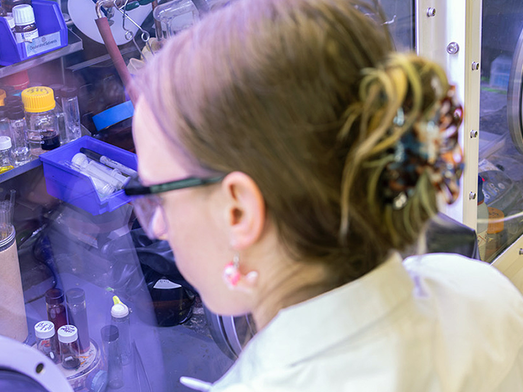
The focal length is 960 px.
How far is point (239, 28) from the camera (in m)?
0.851
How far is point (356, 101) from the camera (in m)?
0.840
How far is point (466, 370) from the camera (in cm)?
93.7
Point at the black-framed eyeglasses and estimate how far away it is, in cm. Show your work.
Position in the image: (155, 202)
Opposite edges: (136, 214), (223, 176)
Size in the image = sqrt((223 - 136)**2 + (214 - 176)**2) = 95 px
Actual size ~ 9.4 cm
Distance = focal length * actual size / size in the image = 960 * 9.4 / 95 = 95.0 cm
